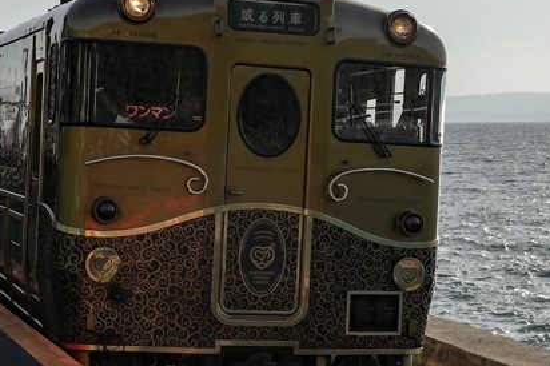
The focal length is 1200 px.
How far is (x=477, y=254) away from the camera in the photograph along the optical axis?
4100 cm

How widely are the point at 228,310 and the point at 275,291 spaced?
13.5 inches

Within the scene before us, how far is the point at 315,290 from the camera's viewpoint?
8148 mm

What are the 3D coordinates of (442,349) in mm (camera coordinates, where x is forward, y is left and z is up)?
(10062, -1382, -1378)

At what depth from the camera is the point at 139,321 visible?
25.7 ft

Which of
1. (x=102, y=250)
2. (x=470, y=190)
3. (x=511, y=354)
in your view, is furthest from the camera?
(x=470, y=190)

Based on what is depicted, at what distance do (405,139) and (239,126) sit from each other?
123 cm

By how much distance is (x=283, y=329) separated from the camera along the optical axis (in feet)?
26.6

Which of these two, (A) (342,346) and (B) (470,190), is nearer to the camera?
(A) (342,346)

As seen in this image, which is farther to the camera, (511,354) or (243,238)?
(511,354)

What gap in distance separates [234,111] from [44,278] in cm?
175

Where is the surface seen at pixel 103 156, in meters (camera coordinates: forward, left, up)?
(7.82, 1.13, 0.17)

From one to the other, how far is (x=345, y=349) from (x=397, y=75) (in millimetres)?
1959

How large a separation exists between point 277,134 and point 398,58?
106cm

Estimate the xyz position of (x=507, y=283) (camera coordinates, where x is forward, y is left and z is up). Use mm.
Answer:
(34018, -6476, -2814)

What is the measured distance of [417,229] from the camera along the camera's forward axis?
8.45 meters

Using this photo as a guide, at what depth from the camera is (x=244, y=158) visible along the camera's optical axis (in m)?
8.07

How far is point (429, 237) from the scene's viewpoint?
8.55 m

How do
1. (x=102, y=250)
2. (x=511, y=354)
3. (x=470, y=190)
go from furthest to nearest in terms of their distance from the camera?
(x=470, y=190) > (x=511, y=354) > (x=102, y=250)

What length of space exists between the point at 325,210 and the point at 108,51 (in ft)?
5.95

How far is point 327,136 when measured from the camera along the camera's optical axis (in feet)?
27.1

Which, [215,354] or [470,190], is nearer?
[215,354]

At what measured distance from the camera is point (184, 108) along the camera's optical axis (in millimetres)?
8008
